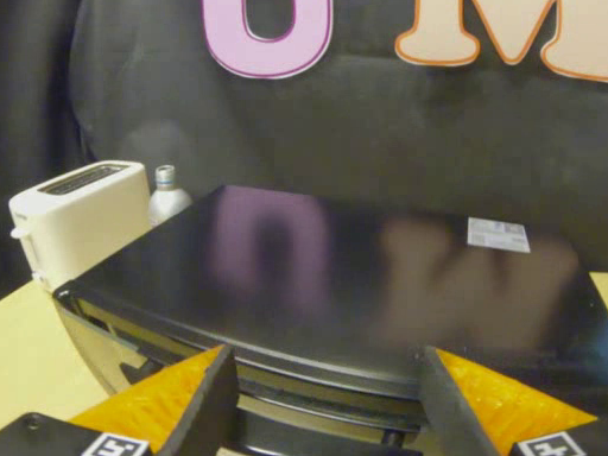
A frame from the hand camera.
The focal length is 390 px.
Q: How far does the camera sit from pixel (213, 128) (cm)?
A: 68.3 centimeters
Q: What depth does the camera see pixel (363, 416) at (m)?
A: 0.147 meters
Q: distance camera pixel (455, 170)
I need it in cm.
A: 54.5 centimeters
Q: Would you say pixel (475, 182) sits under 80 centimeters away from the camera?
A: yes
